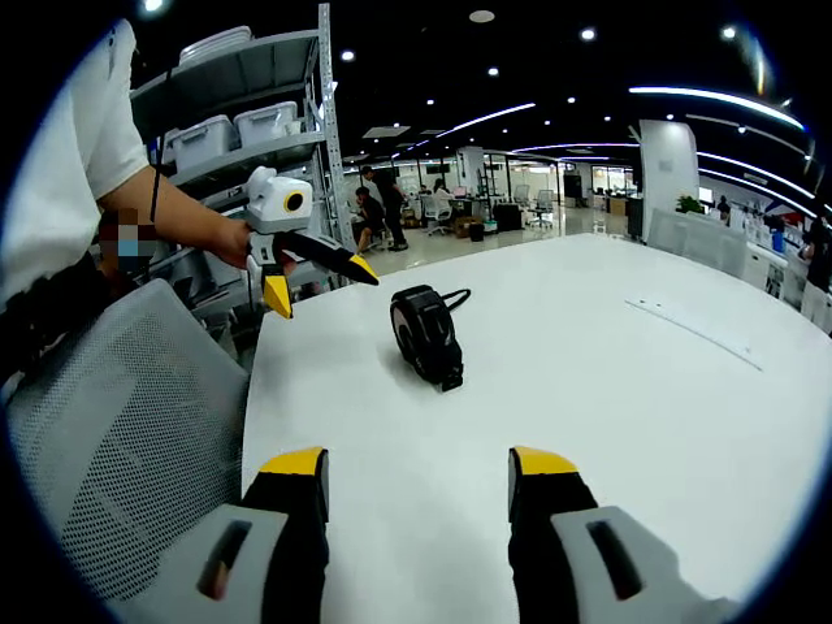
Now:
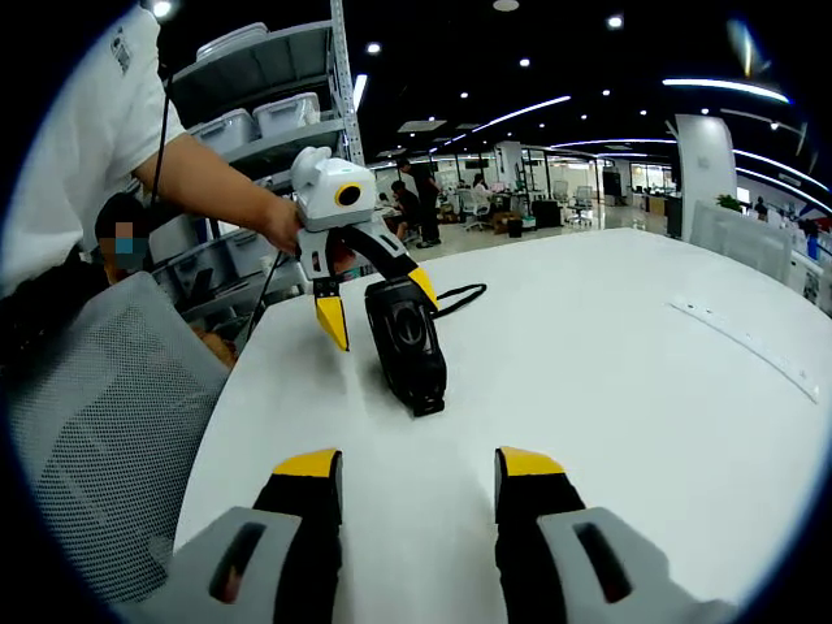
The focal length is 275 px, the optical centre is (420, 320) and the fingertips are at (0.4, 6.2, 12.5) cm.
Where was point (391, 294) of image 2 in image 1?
[421, 299]
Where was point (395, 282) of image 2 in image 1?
[422, 290]
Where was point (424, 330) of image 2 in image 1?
[447, 325]
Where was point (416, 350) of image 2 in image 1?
[441, 340]
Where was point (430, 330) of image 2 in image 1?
[451, 326]
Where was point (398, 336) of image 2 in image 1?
[429, 330]
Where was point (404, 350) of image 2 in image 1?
[434, 340]
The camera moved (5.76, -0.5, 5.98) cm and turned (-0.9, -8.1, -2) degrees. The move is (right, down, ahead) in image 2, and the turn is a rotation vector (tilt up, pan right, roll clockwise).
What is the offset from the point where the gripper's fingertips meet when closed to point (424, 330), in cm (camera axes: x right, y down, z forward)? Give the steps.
Match in image 1: (447, 325)
Lens distortion: small
With the camera's turn undone = (447, 325) rotated by (0.9, 8.1, 2) degrees = (487, 322)
Shift in x = 487 - 424 = 63 px
Pixels from centre = 487 - 420 = 67 px
Depth = (focal length * move right - pixels from centre * move ahead) / shift = (275 * 5.76 - 67 * 5.98) / 63 = (1584 - 400.66) / 63 = 1183.34 / 63 = 18.8 cm
Right of the camera = (x - centre x) * depth / focal length = (424 - 420) * 18.8 / 275 = 0.3 cm
Down from the camera = (y - centre y) * depth / focal length = (330 - 320) * 18.8 / 275 = 0.7 cm
Offset = (right, down, depth) - fingertips = (0.3, 0.7, 18.8) - (0.4, 6.2, 12.5) = (-0.1, -5.5, 6.3) cm
Between the fingers? no
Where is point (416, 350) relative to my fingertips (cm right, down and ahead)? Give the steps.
Match in image 1: (441, 340)
Lens distortion: small
With the camera's turn undone = (441, 340) rotated by (0.9, 8.1, 2) degrees = (480, 337)
Shift in x = 480 - 416 = 64 px
Pixels from centre = 480 - 420 = 60 px
Depth = (focal length * move right - pixels from centre * move ahead) / shift = (275 * 5.76 - 60 * 5.98) / 64 = (1584 - 358.8) / 64 = 1225.2 / 64 = 19.1 cm
Right of the camera = (x - centre x) * depth / focal length = (416 - 420) * 19.1 / 275 = -0.3 cm
Down from the camera = (y - centre y) * depth / focal length = (350 - 320) * 19.1 / 275 = 2.1 cm
Offset = (right, down, depth) - fingertips = (-0.3, 2.1, 19.1) - (0.4, 6.2, 12.5) = (-0.7, -4.1, 6.6) cm
Between the fingers? no
